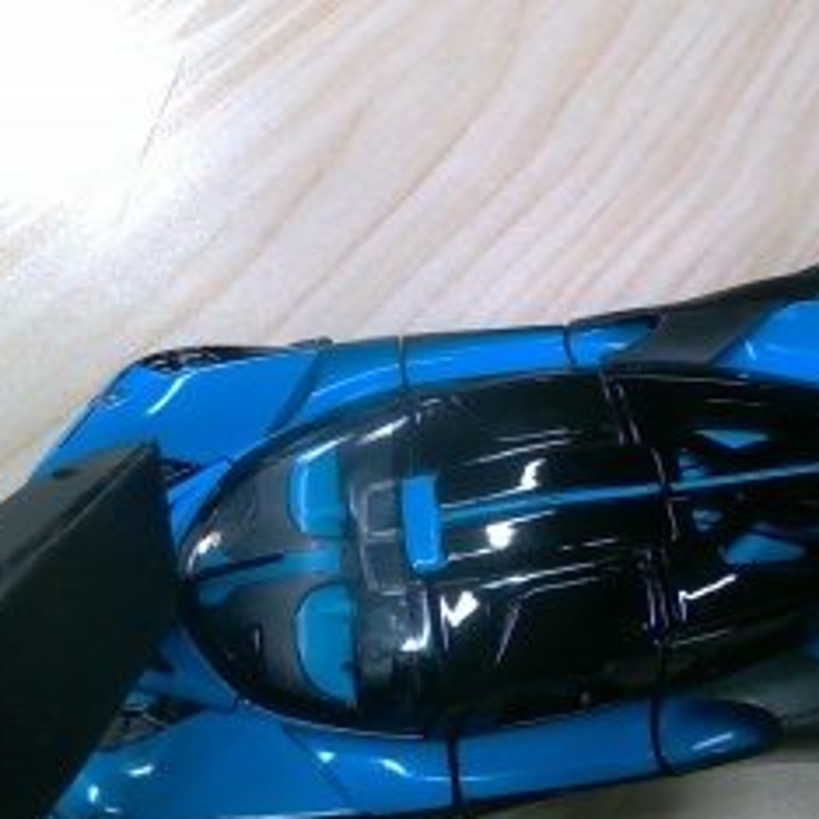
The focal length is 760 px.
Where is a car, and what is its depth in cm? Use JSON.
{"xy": [544, 533], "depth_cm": 8.7}
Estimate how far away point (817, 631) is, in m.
0.090
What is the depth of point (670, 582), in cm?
8.7
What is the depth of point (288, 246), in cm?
14.6
